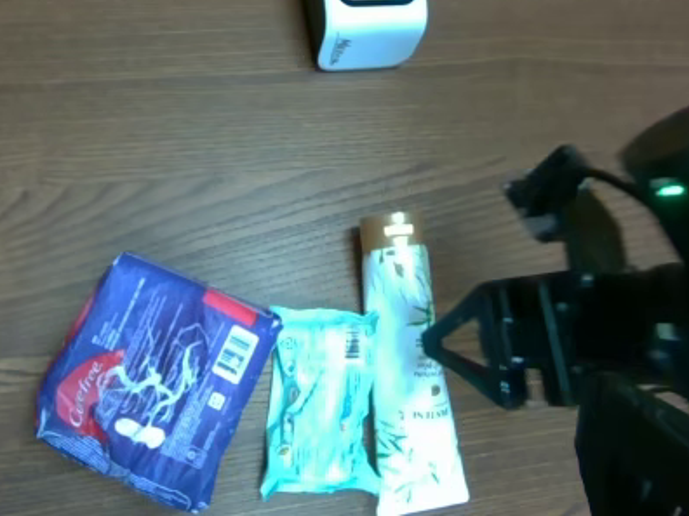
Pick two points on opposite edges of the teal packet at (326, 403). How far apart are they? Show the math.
Actual span: about 6.9 cm
Edges: (270, 403), (369, 403)
Apparent span = 369 - 270 = 99 px
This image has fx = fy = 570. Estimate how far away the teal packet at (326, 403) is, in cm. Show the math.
Distance = focal length * actual span / apparent span = 570 * 6.9 / 99 = 39.7 cm
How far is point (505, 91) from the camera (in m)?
0.530
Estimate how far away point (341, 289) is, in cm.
44.5
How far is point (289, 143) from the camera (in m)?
0.474
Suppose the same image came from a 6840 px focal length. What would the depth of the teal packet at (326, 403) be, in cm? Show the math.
Distance = focal length * actual span / apparent span = 6840 * 6.9 / 99 = 476.7 cm
